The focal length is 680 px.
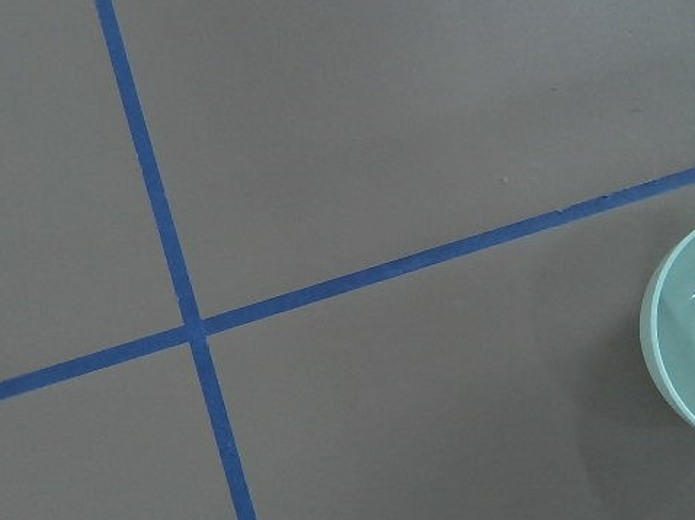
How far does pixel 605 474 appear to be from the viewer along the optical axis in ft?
1.306

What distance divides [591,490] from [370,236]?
0.657 feet

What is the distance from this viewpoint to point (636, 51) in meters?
0.436

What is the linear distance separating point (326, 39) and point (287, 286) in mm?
160

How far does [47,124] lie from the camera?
418mm

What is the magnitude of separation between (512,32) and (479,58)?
0.098 feet

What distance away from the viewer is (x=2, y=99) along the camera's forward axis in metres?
0.420

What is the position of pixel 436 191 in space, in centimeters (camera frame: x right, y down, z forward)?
(5.6, -4.3, 42.0)

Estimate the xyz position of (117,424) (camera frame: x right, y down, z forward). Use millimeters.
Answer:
(-130, 93, 395)

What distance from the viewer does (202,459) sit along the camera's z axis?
39.4 cm

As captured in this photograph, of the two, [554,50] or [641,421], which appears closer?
[641,421]

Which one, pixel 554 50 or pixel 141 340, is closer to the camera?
pixel 141 340

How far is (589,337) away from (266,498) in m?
0.214

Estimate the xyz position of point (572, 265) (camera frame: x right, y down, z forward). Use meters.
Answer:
(0.140, 0.003, 0.415)

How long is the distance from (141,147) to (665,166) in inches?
13.03

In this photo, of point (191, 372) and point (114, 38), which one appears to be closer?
point (191, 372)

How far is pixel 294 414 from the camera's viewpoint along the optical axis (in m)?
0.398

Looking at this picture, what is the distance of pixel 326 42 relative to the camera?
431 millimetres

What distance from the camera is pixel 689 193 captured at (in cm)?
42.4

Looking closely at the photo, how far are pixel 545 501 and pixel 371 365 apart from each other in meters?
0.130

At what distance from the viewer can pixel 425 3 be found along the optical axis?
17.19 inches
